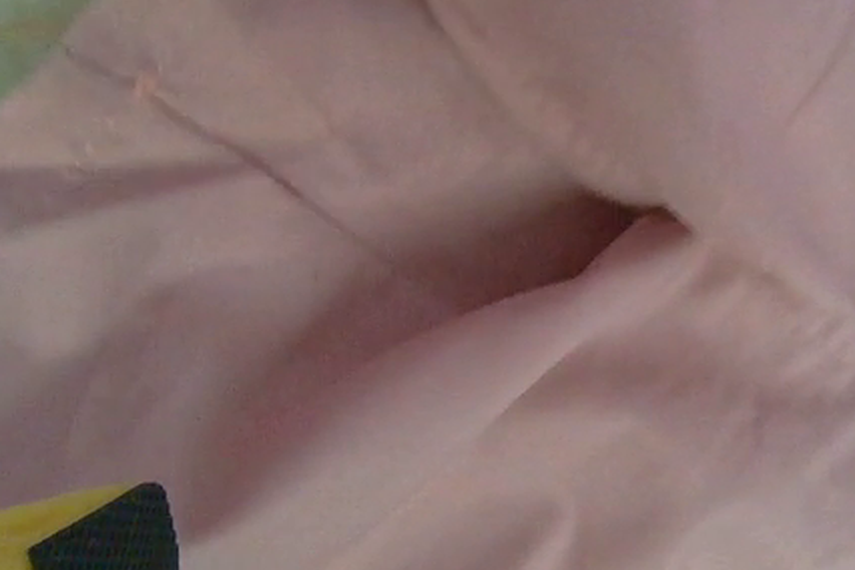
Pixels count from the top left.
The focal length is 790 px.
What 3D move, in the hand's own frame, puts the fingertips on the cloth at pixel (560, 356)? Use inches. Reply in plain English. Move the gripper 0.1 in right, 2.6 in down and 4.3 in forward.
